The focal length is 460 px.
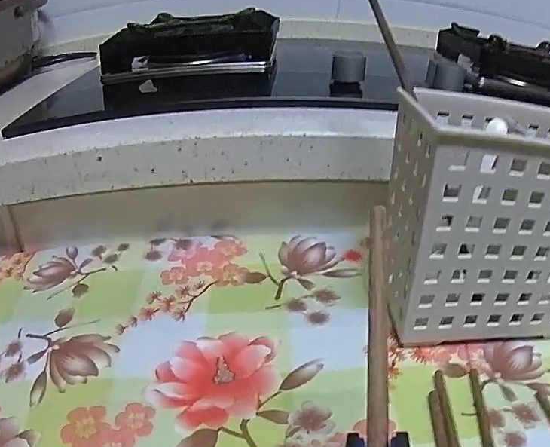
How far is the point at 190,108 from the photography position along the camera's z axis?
0.415 m

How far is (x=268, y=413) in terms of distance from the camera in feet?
0.792

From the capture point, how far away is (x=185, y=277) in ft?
1.169

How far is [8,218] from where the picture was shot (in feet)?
1.295

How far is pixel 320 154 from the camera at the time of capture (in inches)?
13.85

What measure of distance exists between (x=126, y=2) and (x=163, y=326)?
0.769m

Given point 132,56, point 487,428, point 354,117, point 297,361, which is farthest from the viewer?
point 132,56

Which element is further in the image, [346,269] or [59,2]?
[59,2]

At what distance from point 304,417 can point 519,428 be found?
12.6 cm

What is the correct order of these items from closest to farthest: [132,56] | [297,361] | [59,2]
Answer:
[297,361]
[132,56]
[59,2]

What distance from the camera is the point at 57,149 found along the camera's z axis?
35.5 cm

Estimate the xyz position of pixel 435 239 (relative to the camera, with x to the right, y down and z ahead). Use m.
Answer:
(0.085, 0.007, 0.237)

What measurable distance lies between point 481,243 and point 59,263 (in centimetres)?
34.0

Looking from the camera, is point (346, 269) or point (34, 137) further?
point (34, 137)

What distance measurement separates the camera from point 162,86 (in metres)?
0.489

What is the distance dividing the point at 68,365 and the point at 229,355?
112 mm

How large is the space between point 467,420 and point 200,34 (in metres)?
0.491

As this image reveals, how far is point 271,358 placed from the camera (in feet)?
0.914

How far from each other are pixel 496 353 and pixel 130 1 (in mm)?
891

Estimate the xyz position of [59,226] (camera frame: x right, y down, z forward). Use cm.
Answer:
(-20.2, -0.8, 40.3)

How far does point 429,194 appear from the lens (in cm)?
22.4

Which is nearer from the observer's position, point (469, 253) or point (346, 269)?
point (469, 253)

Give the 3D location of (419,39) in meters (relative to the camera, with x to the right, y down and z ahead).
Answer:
(0.257, -0.373, 0.836)
